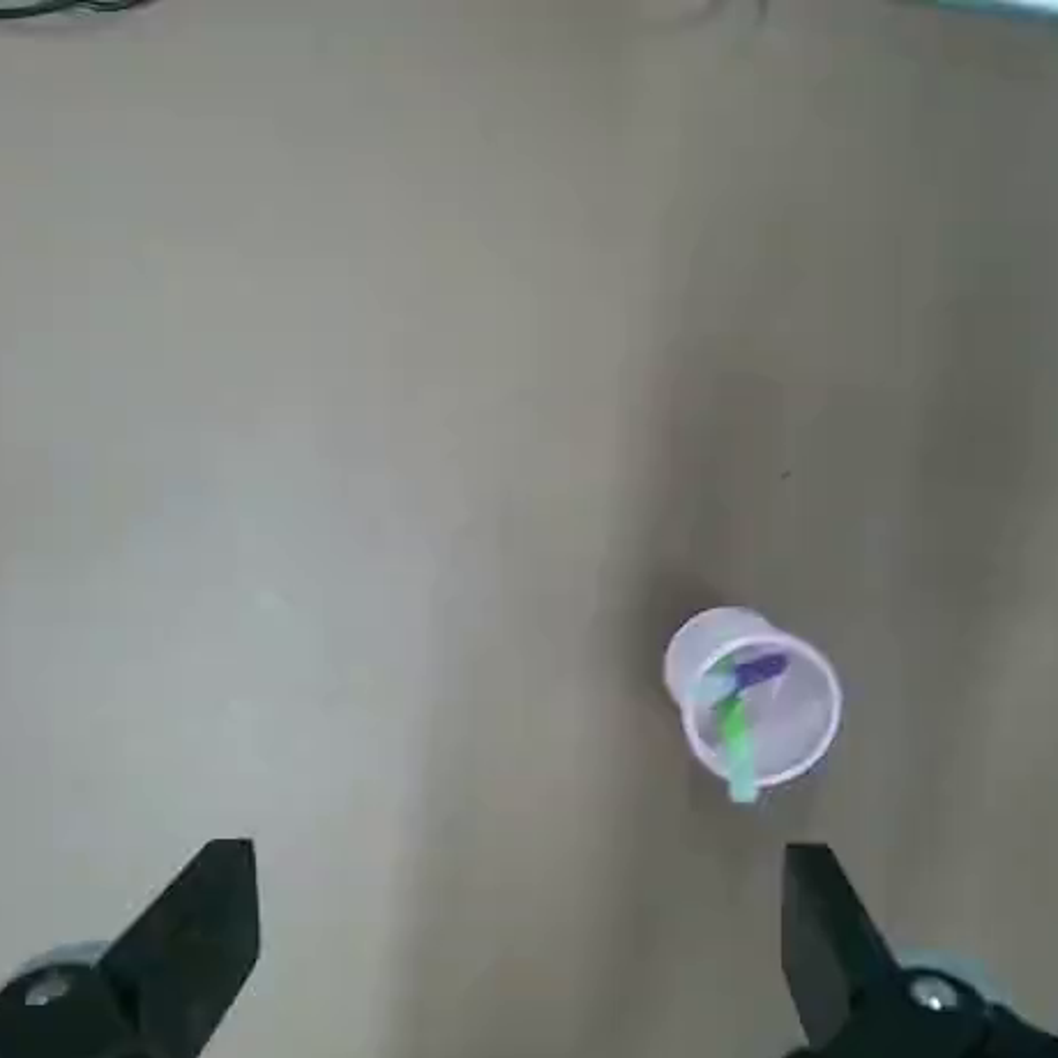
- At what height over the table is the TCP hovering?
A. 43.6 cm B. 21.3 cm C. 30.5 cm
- A
